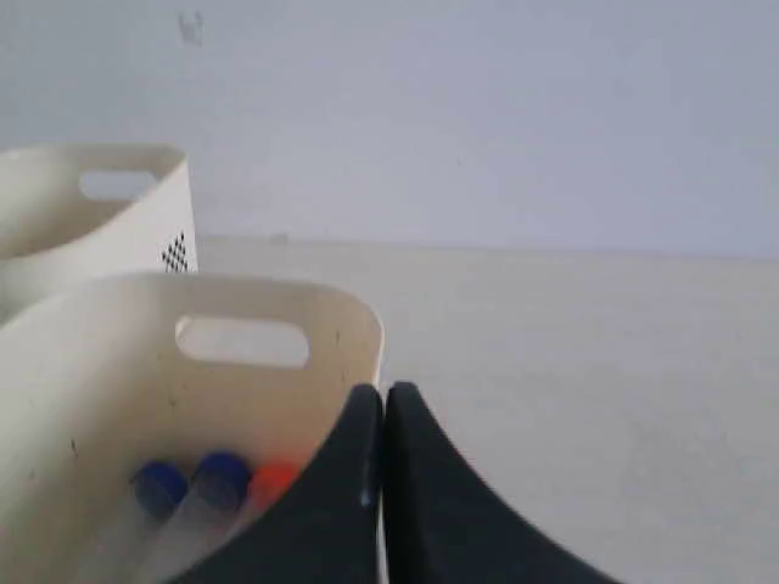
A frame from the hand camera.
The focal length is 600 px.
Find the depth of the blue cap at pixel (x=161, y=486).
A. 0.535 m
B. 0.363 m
B

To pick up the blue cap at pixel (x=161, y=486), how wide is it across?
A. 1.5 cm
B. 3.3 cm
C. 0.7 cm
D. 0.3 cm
B

